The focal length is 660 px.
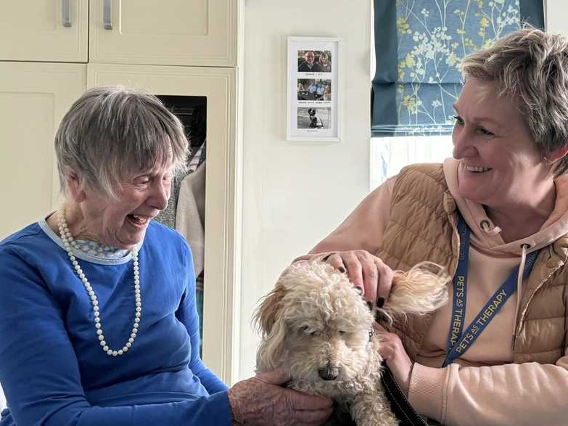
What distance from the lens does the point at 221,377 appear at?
261 cm

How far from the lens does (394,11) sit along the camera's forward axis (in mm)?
3255

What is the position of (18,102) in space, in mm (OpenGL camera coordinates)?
(-1031, 428, -2595)

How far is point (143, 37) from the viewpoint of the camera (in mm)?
2611

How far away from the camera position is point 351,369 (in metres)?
1.03

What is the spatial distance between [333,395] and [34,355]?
517 mm

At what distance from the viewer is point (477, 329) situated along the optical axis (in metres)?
1.29

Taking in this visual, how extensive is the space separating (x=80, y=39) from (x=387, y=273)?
6.20 feet

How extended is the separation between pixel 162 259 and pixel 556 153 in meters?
0.86

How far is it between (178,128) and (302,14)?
6.82 feet

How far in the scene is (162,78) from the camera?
8.60 feet

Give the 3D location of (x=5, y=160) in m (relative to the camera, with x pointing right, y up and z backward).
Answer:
(-1.08, 0.20, -2.59)

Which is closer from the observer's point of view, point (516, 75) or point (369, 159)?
point (516, 75)

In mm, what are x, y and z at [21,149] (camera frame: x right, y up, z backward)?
(-1020, 245, -2595)

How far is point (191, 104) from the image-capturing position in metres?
2.66

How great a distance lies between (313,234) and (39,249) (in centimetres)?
205

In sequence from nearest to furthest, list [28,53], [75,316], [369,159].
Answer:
[75,316], [28,53], [369,159]

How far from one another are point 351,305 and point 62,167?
2.06 feet

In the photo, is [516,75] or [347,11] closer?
[516,75]

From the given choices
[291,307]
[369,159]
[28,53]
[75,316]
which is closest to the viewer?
[291,307]

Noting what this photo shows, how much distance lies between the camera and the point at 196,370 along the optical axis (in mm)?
1548

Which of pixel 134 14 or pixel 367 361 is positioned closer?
pixel 367 361

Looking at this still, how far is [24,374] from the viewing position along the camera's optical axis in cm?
114
